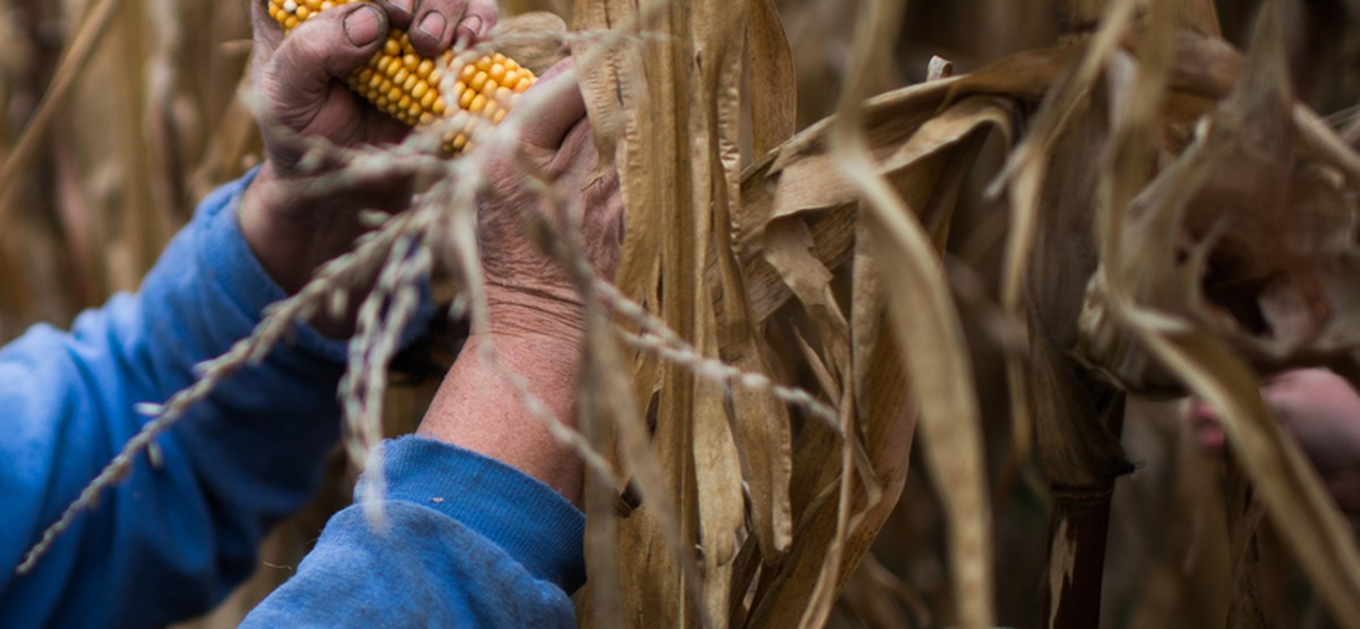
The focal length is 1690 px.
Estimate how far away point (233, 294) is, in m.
0.896
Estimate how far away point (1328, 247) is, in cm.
56.5
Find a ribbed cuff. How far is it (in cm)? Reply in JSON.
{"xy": [490, 505], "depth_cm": 65.3}
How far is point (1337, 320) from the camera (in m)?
0.566
